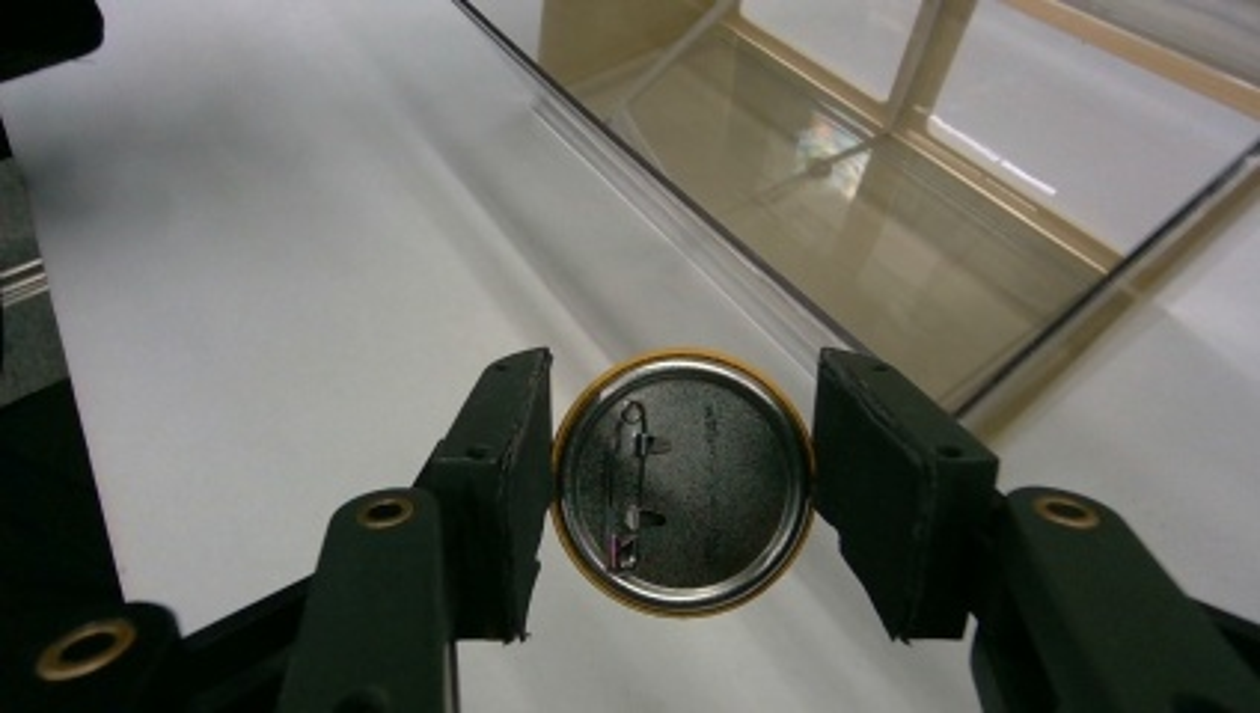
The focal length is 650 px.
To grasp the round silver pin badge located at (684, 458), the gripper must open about 3.4 cm.
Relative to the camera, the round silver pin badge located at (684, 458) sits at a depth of 8.7 cm.
